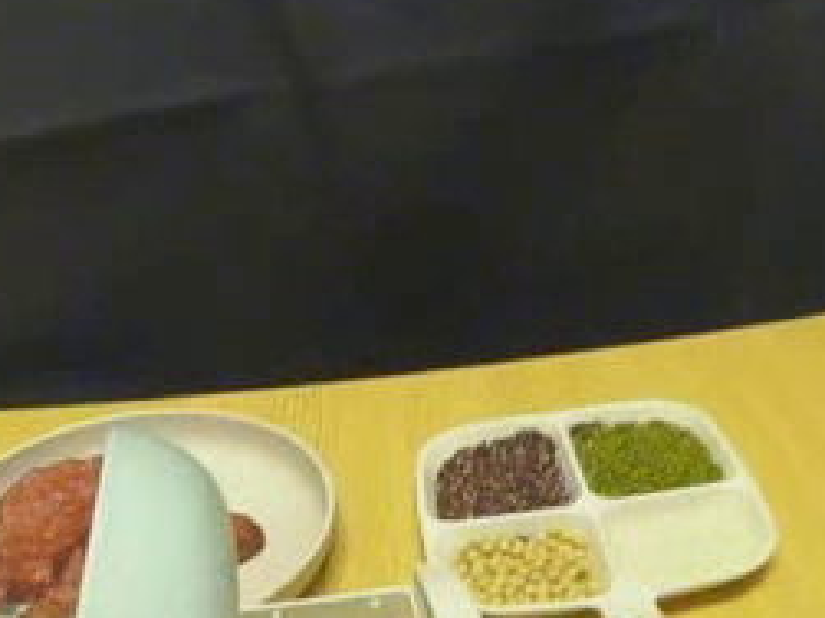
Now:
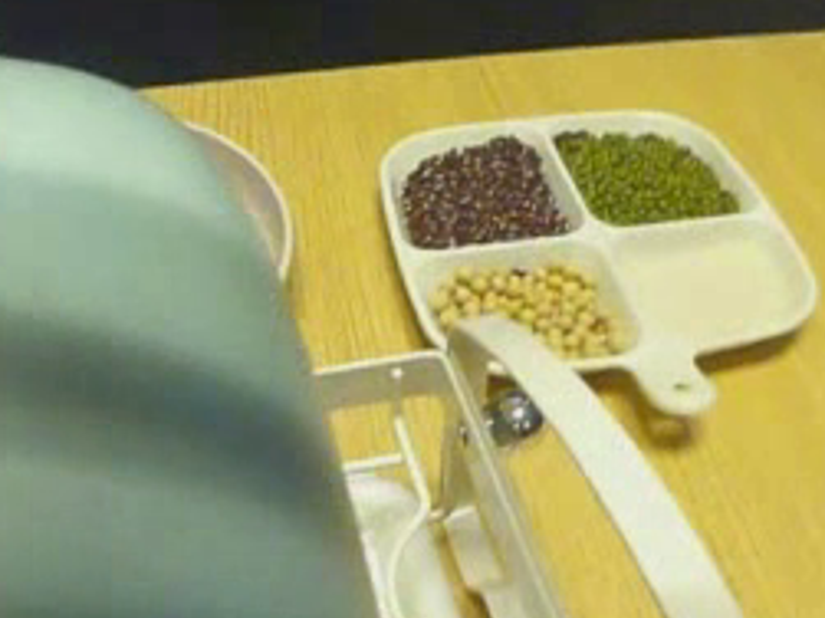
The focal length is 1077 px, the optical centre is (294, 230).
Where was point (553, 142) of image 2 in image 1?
[569, 432]
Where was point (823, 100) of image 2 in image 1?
[823, 374]
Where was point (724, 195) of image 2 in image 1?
[711, 467]
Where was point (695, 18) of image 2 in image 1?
[736, 301]
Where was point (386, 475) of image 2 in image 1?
out of view
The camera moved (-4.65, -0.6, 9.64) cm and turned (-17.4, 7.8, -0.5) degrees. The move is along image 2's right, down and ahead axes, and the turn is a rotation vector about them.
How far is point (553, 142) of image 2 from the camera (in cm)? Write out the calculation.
Same point in image 1: (569, 432)
Lens distortion: too large to triangulate
Depth by eye ≈ 45.5 cm
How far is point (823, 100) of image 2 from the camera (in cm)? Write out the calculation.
Same point in image 1: (823, 374)
Lens distortion: too large to triangulate
Depth by eye ≈ 50.1 cm
